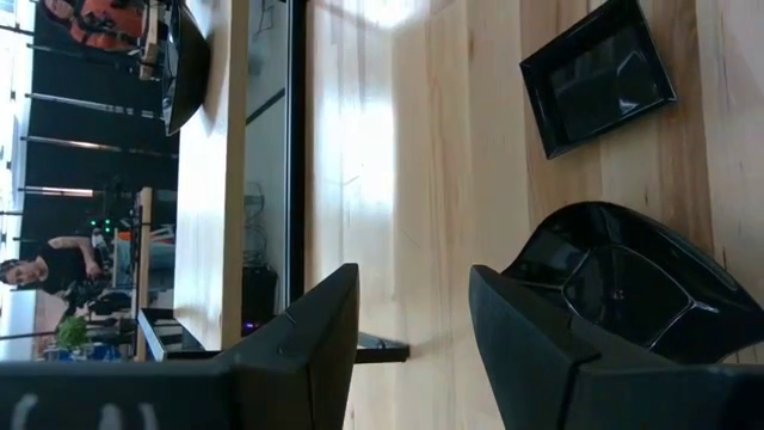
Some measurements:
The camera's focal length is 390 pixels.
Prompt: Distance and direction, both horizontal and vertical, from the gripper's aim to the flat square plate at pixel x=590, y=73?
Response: right: 9.8 centimeters, up: 5.8 centimeters

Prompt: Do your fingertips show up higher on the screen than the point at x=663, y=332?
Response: yes

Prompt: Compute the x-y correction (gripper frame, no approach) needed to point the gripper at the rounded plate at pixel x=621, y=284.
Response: right: 10.7 centimeters, down: 4.0 centimeters

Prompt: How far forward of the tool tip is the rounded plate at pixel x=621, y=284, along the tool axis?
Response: about 7.1 centimeters

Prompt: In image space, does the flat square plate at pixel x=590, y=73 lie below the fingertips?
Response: no

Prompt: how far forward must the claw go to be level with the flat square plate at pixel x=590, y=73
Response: about 12.1 centimeters

